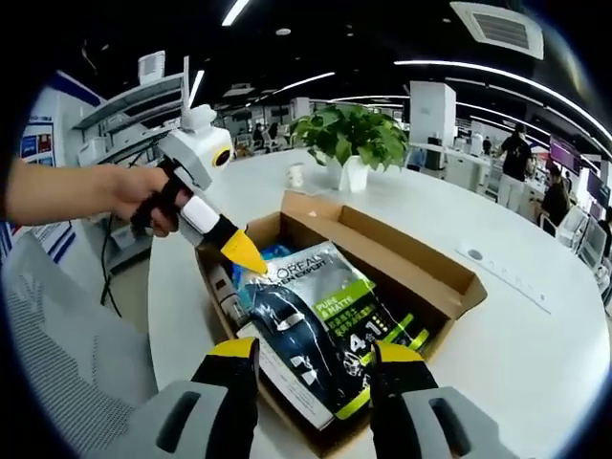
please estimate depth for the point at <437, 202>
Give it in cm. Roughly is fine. 59
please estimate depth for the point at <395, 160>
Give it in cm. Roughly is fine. 53
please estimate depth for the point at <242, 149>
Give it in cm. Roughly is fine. 522
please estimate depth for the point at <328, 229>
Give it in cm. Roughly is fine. 31
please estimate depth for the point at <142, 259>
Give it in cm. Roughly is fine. 171
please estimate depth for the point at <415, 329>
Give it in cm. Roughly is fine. 16
